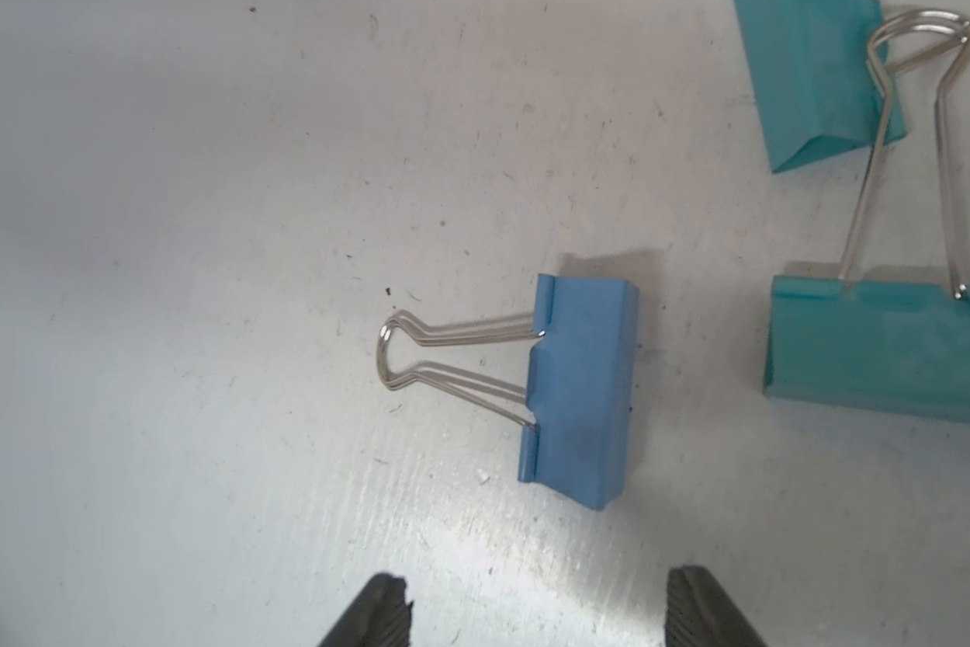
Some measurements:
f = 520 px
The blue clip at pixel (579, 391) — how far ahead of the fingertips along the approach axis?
1.6 in
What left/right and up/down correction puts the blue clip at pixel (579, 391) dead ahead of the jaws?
right by 0.6 in, then up by 0.5 in
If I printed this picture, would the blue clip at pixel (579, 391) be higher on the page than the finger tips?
yes
